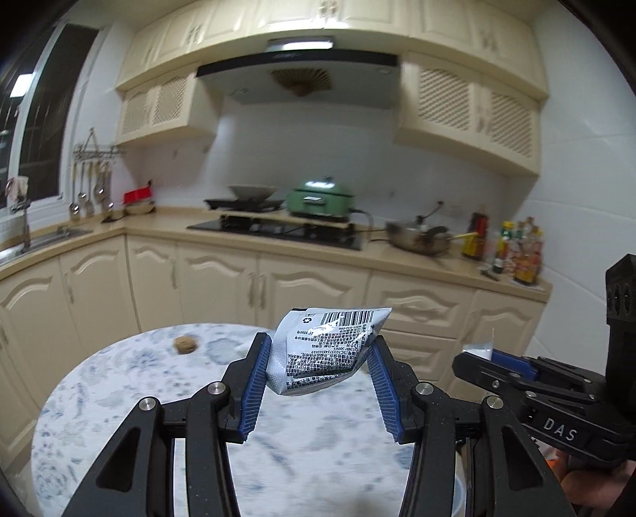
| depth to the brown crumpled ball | 15 inches. |
